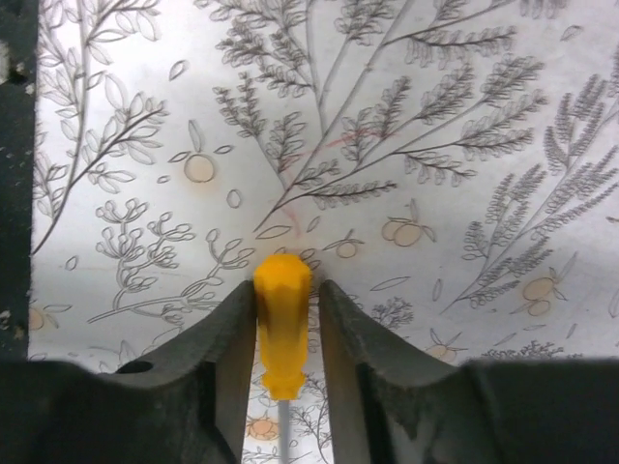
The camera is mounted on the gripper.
Between the surface at <292, 147> and the surface at <456, 275>, what's closest to the camera?
Answer:
the surface at <292, 147>
Distance from the surface at <292, 147> to the surface at <100, 206>? A rough figure will do. Don't use digits.
Answer:
sixty-two millimetres
Out of the surface at <236, 269> and the surface at <404, 32>, which one is the farther away?
Answer:
the surface at <236, 269>
is the surface at <45, 73> more distant from the lens than the surface at <100, 206>
(yes/no)
Answer:
no
From where this photo was taken, how far away is the surface at <607, 50>? A rough figure will do. Don't use digits.
Answer:
one hundred ten millimetres
The surface at <236, 269> and the surface at <456, 275>: distance? A rough figure will do. Don't use digits.
Answer:
seventy-nine millimetres
